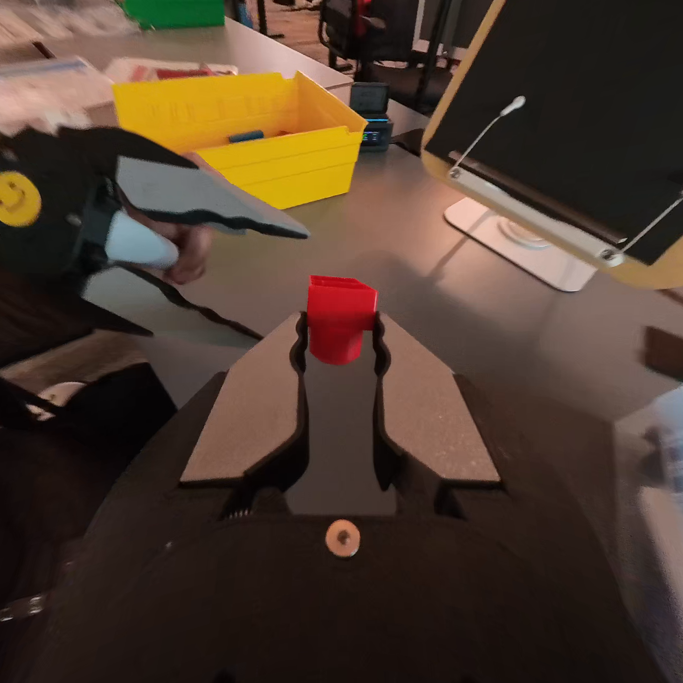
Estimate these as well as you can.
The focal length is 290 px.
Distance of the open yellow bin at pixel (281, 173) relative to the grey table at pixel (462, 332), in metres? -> 0.315 metres.
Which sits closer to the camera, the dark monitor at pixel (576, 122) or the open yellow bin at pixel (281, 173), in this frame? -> The dark monitor.
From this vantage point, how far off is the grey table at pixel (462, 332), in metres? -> 0.339 metres.
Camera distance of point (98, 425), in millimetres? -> 363 millimetres.
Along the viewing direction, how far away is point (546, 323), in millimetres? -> 357 millimetres.
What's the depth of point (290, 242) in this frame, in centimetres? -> 39.8 centimetres.
